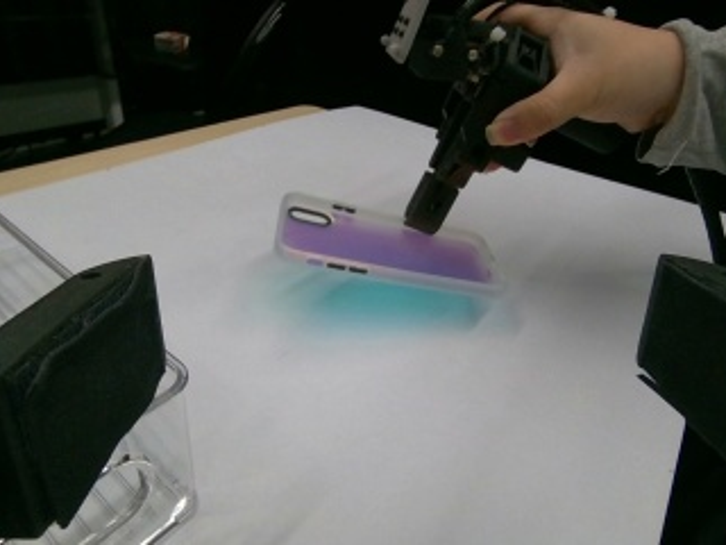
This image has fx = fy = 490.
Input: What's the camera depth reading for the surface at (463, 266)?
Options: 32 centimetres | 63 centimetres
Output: 32 centimetres
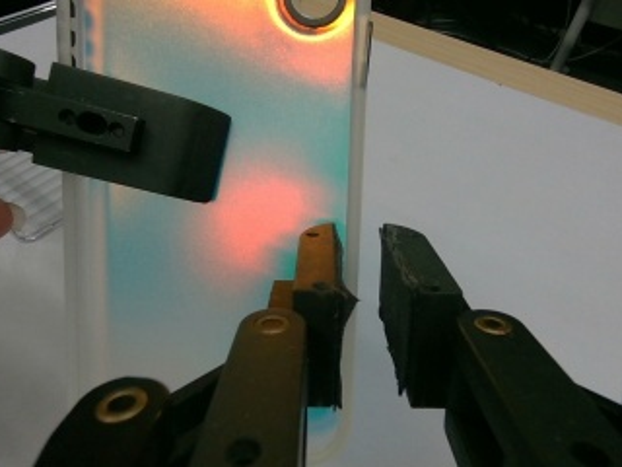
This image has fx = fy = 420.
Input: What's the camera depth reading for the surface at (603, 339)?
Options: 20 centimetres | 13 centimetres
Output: 20 centimetres
